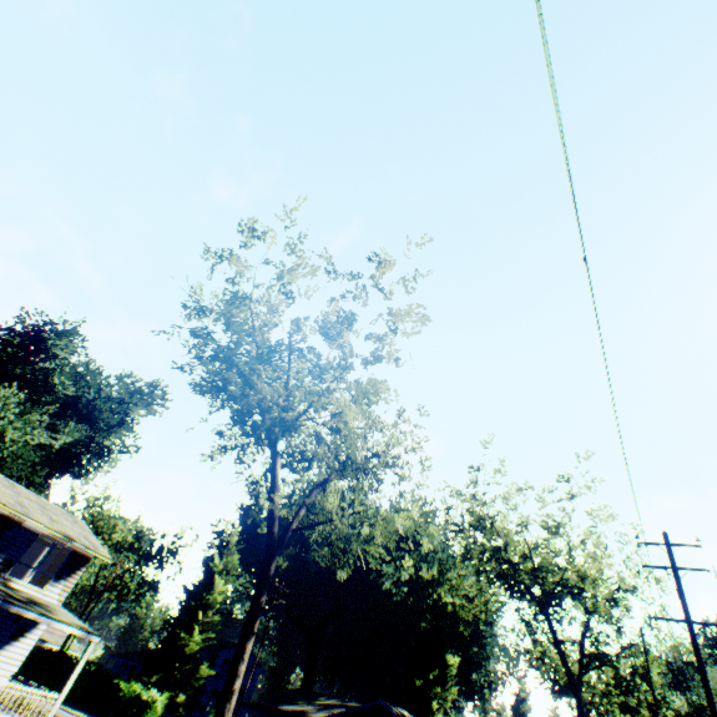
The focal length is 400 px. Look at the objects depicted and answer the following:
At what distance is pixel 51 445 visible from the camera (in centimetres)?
3673

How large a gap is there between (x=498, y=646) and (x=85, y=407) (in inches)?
2689

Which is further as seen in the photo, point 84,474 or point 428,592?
point 428,592

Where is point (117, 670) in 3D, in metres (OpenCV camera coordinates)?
(-36.96, 48.03, 64.79)

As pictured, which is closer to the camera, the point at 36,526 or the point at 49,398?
the point at 36,526

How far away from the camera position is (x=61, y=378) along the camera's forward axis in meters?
41.4

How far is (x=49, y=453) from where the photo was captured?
120 ft

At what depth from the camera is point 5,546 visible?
22489 millimetres

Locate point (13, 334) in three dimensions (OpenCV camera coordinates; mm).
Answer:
(-38411, -2711, 45848)

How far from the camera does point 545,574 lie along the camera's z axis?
1394 inches

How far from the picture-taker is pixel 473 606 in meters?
59.3

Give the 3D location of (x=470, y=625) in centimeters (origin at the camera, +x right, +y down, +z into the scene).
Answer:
(1669, 3922, 5968)

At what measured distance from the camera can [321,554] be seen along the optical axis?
19157 mm

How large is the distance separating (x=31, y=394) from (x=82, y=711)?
97.0ft

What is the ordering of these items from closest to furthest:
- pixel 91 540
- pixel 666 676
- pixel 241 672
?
pixel 241 672, pixel 91 540, pixel 666 676

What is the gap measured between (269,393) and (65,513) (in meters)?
21.3

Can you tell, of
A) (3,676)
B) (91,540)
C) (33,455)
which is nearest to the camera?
(3,676)

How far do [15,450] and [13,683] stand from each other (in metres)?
19.9

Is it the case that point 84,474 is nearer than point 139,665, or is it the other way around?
point 84,474

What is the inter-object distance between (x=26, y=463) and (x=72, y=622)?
2142 cm

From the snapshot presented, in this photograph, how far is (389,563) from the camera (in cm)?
6034

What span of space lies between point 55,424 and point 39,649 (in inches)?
1086

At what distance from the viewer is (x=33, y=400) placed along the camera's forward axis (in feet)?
133
